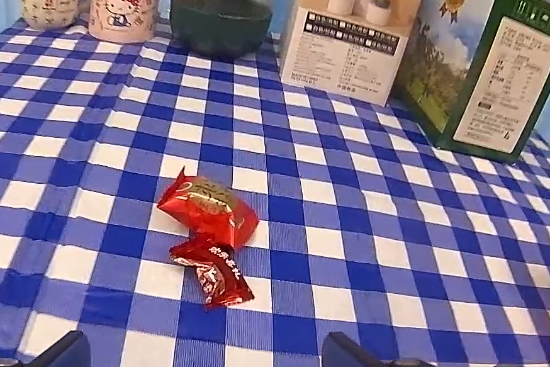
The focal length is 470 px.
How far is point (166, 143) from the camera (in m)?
0.386
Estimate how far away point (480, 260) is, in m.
0.346
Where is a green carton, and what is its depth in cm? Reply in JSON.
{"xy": [487, 46], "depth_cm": 38.4}
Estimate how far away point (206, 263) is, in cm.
28.2
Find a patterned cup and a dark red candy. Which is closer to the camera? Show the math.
Patterned cup: at (50, 0), depth ≈ 51.0 cm
Dark red candy: at (224, 287), depth ≈ 27.6 cm
Comparison: 27.6 < 51.0
Closer to the camera: dark red candy
